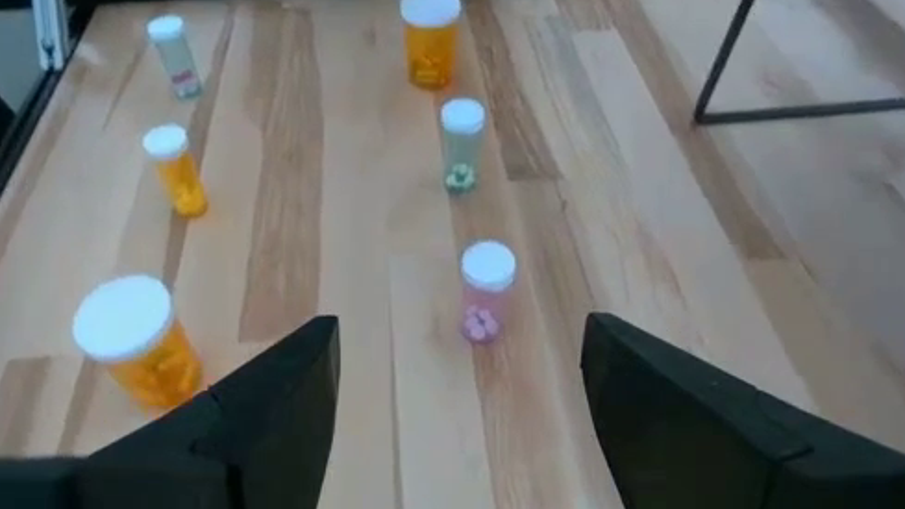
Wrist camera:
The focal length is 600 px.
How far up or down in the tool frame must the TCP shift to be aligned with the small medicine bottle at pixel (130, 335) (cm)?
down: 8.3

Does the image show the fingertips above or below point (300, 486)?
above

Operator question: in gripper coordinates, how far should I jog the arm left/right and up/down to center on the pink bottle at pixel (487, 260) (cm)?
right: 2.9; down: 6.1

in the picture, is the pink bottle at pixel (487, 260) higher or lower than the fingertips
higher

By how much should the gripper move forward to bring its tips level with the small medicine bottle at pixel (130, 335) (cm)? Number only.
14.6

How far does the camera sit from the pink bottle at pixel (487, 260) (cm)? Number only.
30.4

